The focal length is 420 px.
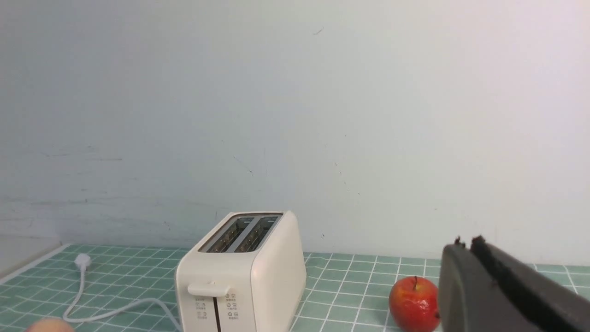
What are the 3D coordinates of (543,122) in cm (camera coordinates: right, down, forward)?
(41.3, -8.8, 72.6)

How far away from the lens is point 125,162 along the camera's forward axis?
40.97 inches

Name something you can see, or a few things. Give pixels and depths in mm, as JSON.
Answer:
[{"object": "bread machine", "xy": [244, 272], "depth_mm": 542}]

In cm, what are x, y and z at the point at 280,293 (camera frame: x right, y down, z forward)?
(-3.5, 17.4, 61.0)

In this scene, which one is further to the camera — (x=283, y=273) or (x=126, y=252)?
(x=126, y=252)

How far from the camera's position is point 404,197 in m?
0.84

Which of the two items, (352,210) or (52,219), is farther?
(52,219)

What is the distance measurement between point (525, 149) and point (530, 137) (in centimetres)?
2.3

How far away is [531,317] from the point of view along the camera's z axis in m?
0.08

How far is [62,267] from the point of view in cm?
104.9

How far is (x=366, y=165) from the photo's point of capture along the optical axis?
846 millimetres

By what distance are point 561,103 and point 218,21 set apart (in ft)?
2.14

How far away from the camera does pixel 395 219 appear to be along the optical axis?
86.2 cm

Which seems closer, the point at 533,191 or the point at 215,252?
the point at 215,252

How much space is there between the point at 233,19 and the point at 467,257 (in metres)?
0.83

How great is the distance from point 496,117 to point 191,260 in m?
0.57

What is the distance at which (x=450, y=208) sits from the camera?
820mm

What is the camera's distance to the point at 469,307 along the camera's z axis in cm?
8.2
